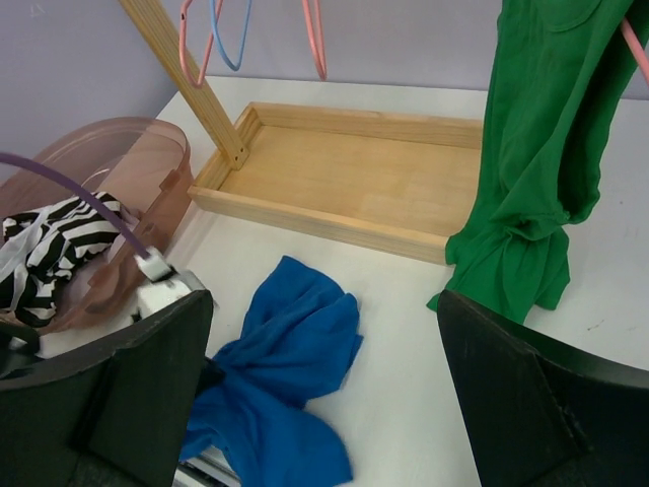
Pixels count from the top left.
**Please tell me the depth of the spot at pixel (511, 420) as seen from the camera. Report lengths in cm.**
9.2 centimeters

**Quick sanity check: the spot at pixel (267, 435) more than 30 centimeters out from the camera?**
Yes

**Estimate, in the real 3D scene, the distance from the spot at pixel (267, 435) to the spot at pixel (367, 119). Report lengths in cm.**
51.7 centimeters

**Say which is nearer to the lens: the spot at pixel (304, 71) or the spot at pixel (367, 119).**
The spot at pixel (367, 119)

**How far off is the spot at pixel (517, 422) from whoever took this picture in cm?**
8.8 centimeters

**For this image, determine the depth of the spot at pixel (328, 146). Report lengths in cm.**
73.2 centimeters

**Distance of the spot at pixel (580, 44) from the lens in cm?**
25.5 centimeters

